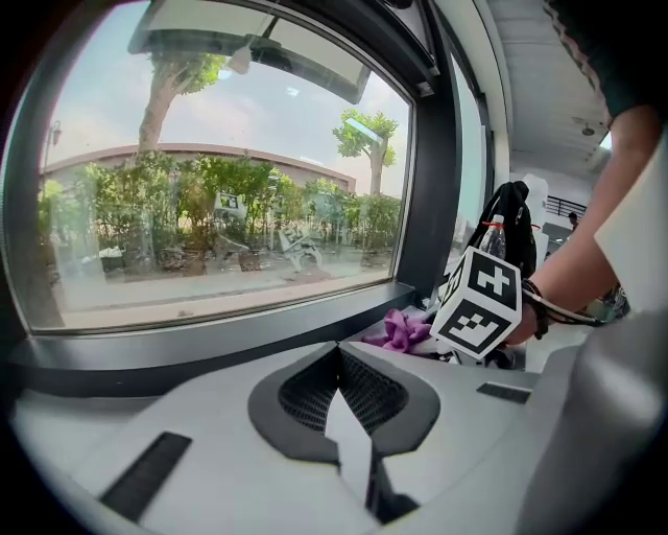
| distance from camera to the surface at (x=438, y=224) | 34 cm. |
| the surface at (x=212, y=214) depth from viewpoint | 18 cm. |
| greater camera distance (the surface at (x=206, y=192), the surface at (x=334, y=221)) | The surface at (x=334, y=221). |
